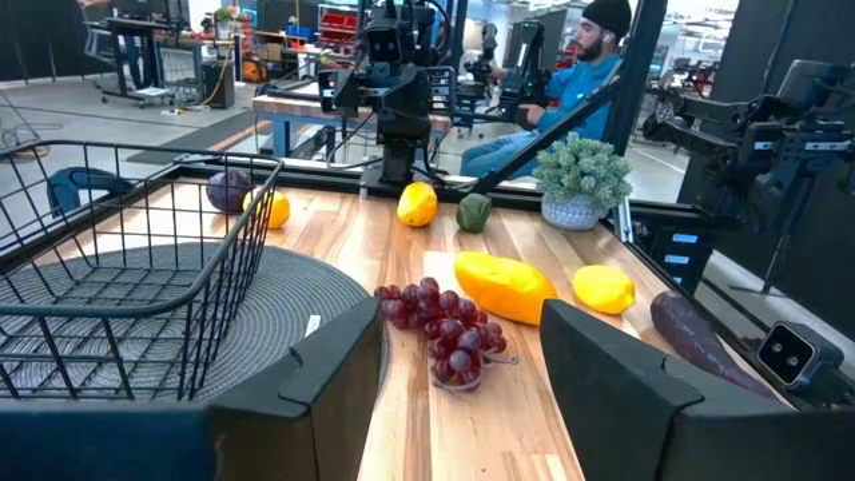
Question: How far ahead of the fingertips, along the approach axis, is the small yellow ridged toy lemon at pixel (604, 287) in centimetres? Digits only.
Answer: 32.7

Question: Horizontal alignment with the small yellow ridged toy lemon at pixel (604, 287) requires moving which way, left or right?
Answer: right

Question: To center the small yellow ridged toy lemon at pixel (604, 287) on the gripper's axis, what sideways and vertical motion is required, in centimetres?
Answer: 17.7 right / 14.8 down

